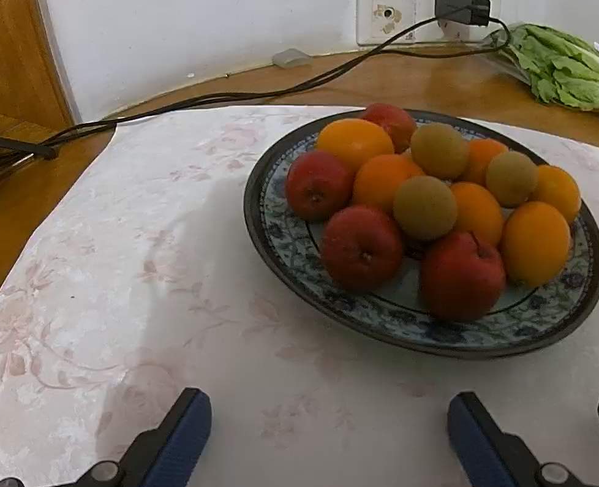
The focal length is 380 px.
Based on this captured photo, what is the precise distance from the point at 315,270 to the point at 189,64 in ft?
1.031

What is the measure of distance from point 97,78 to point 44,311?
0.876ft

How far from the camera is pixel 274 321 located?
141mm

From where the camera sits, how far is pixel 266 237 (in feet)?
0.498

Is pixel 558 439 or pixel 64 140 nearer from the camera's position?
pixel 558 439

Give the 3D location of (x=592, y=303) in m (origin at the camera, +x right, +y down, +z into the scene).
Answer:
(0.115, 0.019, 0.113)

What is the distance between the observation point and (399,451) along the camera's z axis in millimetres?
102

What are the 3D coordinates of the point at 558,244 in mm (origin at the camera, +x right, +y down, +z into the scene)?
(103, -3, 125)

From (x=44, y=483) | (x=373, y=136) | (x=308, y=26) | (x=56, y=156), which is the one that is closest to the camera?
(x=44, y=483)

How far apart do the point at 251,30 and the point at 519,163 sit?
0.330 m

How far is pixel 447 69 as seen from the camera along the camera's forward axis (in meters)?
0.374

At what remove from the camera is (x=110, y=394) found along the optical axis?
0.121 metres

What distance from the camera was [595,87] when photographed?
0.304 m

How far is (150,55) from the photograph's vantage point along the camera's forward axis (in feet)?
1.077

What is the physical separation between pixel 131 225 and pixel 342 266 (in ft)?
0.408

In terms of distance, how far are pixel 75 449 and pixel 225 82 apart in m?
0.354

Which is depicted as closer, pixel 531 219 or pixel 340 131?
pixel 531 219

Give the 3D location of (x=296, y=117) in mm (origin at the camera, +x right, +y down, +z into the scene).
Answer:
(-4, -94, 270)

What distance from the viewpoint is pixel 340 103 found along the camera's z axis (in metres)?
0.300

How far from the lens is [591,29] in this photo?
0.422 m

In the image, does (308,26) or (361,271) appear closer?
(361,271)

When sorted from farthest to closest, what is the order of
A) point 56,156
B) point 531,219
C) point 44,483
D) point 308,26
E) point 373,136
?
point 308,26 → point 56,156 → point 373,136 → point 531,219 → point 44,483

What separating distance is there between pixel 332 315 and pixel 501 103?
0.314m
